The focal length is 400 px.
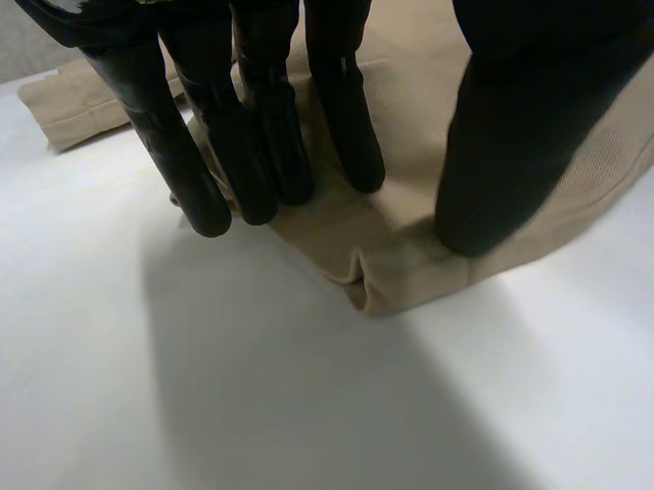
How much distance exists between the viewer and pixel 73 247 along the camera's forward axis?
0.169 metres

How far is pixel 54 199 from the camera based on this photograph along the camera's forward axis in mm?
202

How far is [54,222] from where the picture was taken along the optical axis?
0.186 m

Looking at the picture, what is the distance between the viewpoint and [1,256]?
172 millimetres

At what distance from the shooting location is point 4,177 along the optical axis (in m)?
0.236

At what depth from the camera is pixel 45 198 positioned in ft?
0.671

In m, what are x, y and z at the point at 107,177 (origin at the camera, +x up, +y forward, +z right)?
(0.038, 0.214, -0.118)

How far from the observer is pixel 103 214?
0.184 meters

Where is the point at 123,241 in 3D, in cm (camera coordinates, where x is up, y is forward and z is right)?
(0.3, 16.6, -8.5)

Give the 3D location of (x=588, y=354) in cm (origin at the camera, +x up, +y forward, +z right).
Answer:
(-2.9, 10.8, 7.1)

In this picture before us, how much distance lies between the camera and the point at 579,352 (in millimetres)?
109

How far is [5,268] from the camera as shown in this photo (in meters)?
0.166

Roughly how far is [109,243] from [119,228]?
0.033ft
